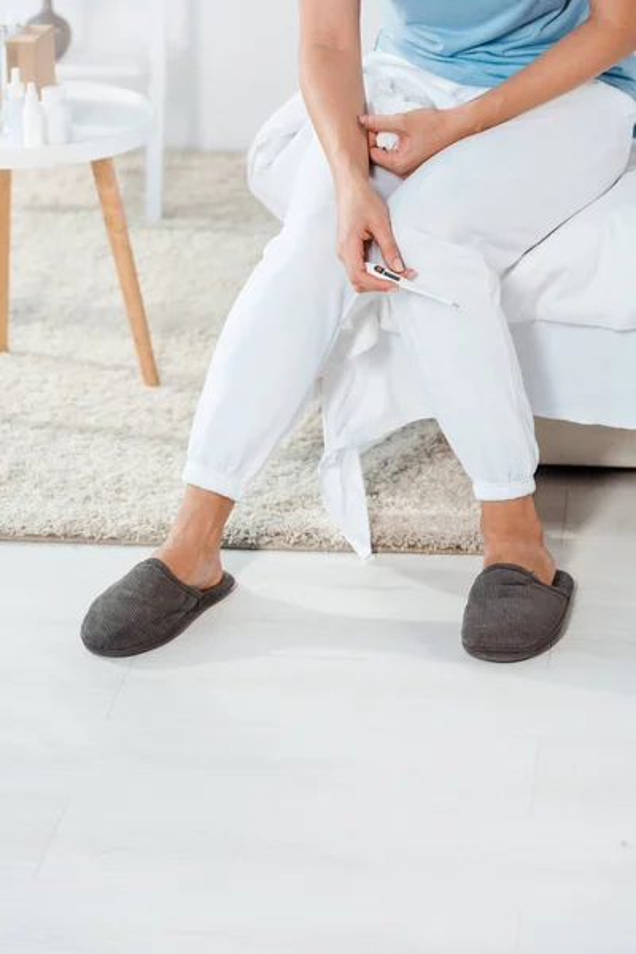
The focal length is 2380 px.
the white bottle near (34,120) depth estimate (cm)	328
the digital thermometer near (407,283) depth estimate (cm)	279
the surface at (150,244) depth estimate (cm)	413
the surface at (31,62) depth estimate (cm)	354
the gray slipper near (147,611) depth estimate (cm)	282
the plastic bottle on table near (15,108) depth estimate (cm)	331
